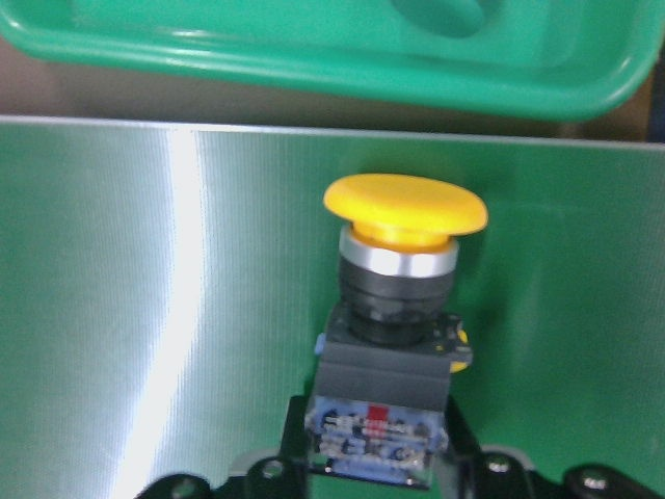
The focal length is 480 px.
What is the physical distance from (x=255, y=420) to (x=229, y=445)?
0.013 m

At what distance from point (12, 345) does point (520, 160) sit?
169 mm

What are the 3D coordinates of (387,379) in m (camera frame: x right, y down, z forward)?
(0.013, 0.033, 0.122)

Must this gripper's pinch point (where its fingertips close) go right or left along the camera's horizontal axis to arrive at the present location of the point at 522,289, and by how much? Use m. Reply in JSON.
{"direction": "right", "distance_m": 0.042}

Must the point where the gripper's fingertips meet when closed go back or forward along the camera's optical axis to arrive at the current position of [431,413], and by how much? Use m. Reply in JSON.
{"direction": "back", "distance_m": 0.039}

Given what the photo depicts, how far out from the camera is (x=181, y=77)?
0.672 feet

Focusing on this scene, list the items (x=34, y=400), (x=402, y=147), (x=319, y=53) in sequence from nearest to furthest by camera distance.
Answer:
(x=402, y=147) < (x=34, y=400) < (x=319, y=53)

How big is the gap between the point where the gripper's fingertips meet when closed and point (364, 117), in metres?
0.119

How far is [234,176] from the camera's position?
0.469 ft

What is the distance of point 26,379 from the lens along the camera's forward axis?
0.526 feet

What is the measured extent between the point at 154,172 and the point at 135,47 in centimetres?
6.5

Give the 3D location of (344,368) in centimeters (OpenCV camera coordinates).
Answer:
(0.2, 3.0, 12.3)

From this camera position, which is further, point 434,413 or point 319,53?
point 319,53

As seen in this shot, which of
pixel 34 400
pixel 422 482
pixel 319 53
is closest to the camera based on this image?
pixel 422 482

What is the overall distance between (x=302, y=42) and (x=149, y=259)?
0.108 metres

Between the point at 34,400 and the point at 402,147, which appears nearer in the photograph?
the point at 402,147

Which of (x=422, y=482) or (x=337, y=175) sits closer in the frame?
(x=422, y=482)

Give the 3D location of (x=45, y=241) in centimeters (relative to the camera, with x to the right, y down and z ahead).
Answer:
(-9.1, -0.2, 15.2)

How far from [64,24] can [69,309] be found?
11.6cm

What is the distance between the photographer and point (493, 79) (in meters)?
0.174

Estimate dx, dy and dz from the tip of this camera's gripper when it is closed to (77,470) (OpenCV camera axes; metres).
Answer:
(-0.099, 0.017, 0.003)

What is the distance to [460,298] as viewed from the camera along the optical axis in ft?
0.466

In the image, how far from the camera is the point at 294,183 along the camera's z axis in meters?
0.141

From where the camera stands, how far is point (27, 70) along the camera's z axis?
211 mm

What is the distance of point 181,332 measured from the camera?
153mm

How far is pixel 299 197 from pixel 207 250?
0.109 feet

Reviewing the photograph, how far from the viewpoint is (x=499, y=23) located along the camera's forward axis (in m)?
0.188
